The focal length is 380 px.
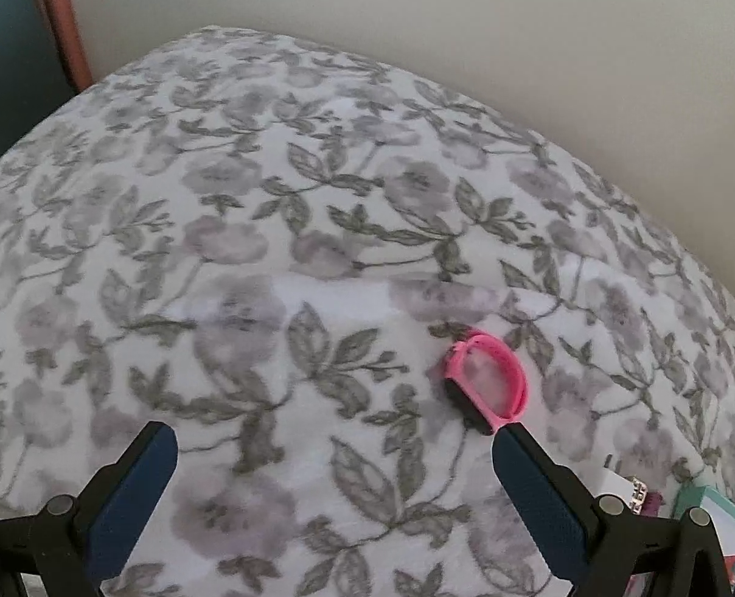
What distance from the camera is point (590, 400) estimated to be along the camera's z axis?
23.1cm

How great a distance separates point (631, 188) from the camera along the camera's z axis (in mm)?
366

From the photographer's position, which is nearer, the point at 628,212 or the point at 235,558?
the point at 235,558

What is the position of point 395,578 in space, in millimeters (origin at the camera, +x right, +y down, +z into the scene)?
(20, 157, 168)

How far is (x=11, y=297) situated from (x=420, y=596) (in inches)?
15.46

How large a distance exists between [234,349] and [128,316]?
0.087 metres

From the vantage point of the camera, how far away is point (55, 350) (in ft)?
0.669

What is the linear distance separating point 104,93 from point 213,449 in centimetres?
51.6

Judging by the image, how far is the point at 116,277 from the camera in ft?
0.786

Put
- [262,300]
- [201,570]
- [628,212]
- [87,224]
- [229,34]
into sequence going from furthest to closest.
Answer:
[229,34]
[628,212]
[87,224]
[262,300]
[201,570]

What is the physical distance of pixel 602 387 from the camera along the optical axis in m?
0.233

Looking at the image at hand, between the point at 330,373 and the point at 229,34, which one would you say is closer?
the point at 330,373

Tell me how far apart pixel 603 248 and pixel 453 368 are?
0.218 metres

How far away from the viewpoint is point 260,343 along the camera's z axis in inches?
8.95

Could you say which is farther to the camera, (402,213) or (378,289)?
(402,213)

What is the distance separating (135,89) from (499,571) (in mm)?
639

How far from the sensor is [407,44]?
16.26 inches

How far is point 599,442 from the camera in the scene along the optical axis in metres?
0.218

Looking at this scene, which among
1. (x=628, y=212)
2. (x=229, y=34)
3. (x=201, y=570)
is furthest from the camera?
(x=229, y=34)

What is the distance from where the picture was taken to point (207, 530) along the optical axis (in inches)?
6.60

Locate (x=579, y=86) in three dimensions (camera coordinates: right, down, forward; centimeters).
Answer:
(25.2, -24.8, 33.3)

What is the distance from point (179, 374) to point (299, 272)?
108 millimetres

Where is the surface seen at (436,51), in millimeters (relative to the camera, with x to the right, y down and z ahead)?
(96, -318, 401)
